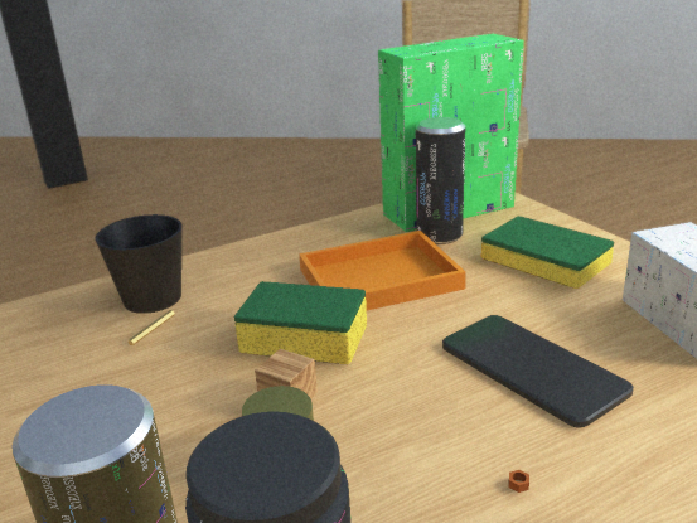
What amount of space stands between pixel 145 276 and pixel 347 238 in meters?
0.253

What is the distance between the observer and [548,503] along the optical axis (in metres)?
0.459

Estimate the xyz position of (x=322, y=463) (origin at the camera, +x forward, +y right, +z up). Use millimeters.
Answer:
(307, -11, -87)

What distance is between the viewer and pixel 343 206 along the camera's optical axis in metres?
2.989

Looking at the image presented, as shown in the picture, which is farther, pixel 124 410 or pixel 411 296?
pixel 411 296

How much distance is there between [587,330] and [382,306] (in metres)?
0.188

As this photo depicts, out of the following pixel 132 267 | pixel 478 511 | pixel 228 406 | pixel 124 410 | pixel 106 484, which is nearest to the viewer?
pixel 106 484

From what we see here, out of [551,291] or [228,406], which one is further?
[551,291]

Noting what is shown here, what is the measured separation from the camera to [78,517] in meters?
0.362

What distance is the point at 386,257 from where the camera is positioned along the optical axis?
780mm

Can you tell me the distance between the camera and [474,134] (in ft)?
2.714

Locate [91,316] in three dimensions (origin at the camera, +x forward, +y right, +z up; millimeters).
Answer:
(702, -256, -55)

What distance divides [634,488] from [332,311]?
0.268m

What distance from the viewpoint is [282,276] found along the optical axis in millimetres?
759

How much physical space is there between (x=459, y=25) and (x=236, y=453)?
232.4cm

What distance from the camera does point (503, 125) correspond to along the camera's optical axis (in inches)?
33.02

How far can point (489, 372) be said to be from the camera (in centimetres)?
57.8

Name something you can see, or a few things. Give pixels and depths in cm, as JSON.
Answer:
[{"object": "tray", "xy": [386, 269], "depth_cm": 75.6}, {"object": "can", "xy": [440, 178], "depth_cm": 76.9}, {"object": "sponge", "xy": [547, 251], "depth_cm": 72.2}]
